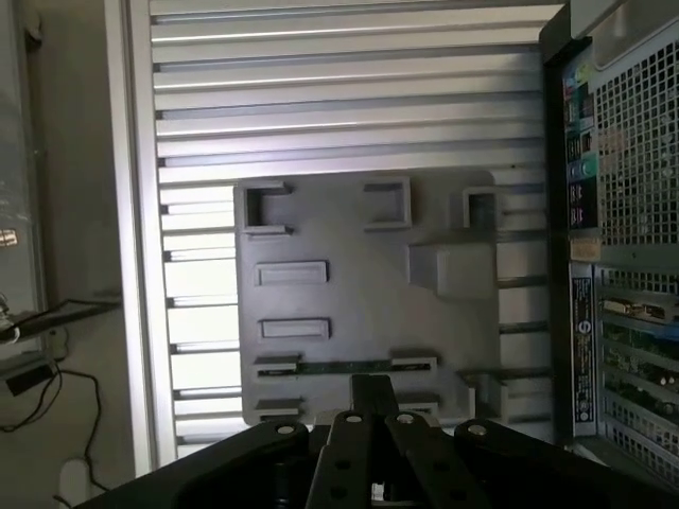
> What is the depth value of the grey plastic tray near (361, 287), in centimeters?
around 34.4 centimeters
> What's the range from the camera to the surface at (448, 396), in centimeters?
around 34.6 centimeters
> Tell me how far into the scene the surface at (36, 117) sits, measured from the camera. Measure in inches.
around 47.2 inches
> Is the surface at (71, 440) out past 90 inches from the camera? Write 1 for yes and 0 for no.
0
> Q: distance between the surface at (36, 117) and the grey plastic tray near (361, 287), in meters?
around 1.312 meters
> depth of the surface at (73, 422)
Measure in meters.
around 1.231 meters
